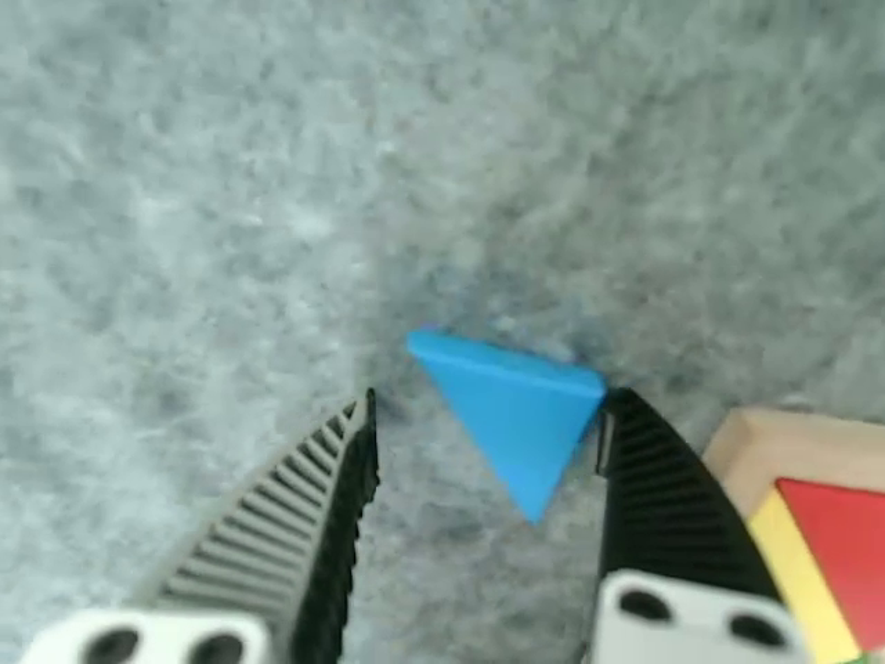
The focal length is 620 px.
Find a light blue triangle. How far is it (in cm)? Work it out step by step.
Position in the image: (512, 407)
Edge pixels: (468, 430), (562, 364)
Size in the image = √((562 − 468)² + (430 − 364)²) = 115 px
Real size ≈ 2.2 cm
Depth = focal length × real size ÷ size in the image = 620 × 2.2 ÷ 115 = 11.9 cm
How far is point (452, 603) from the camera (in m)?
0.148
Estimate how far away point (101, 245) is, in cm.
10.0
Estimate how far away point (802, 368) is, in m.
0.114
